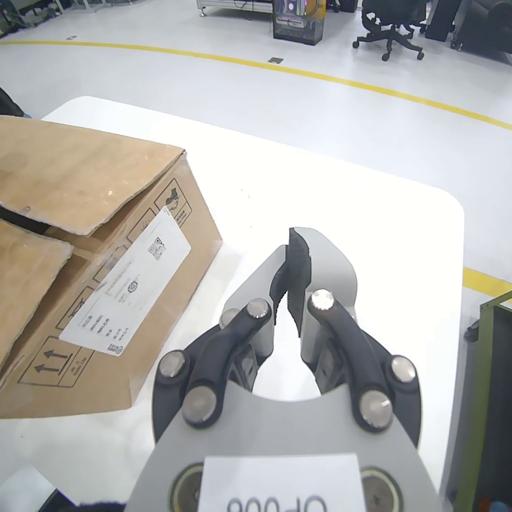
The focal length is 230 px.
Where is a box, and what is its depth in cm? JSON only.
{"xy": [106, 239], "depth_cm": 16.7}
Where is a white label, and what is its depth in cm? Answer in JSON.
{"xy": [115, 310], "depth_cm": 19.2}
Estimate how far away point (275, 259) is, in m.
0.11
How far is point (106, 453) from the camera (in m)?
0.23
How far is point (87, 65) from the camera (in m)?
2.04
